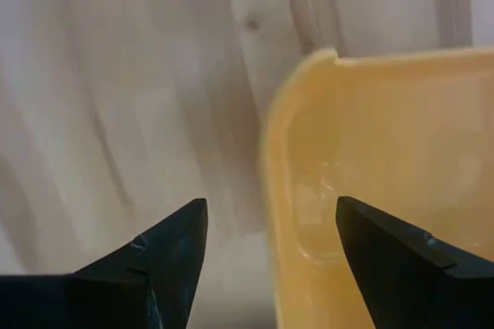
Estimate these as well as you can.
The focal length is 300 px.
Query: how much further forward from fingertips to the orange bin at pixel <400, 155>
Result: 7.5cm
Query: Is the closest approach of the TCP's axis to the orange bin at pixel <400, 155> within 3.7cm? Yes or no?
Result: No
